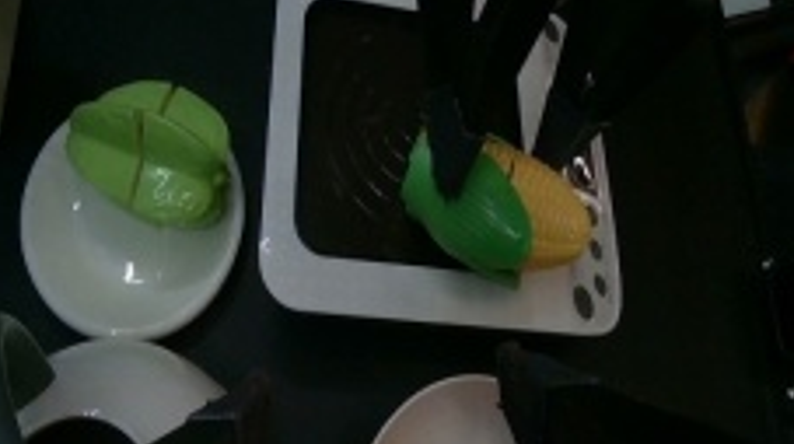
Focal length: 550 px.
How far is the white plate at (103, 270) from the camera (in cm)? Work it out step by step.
Physical span ≈ 9.5 cm
Opposite edges: (22, 219), (232, 258)
Span in pixels = √((232 − 22)² + (258 − 219)²) = 214 px
Distance from the camera = focal length × physical span ÷ span in pixels = 550 × 9.5 ÷ 214 = 24.4 cm
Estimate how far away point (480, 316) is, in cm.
25.6
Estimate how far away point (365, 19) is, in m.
0.30
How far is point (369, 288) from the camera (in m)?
0.25
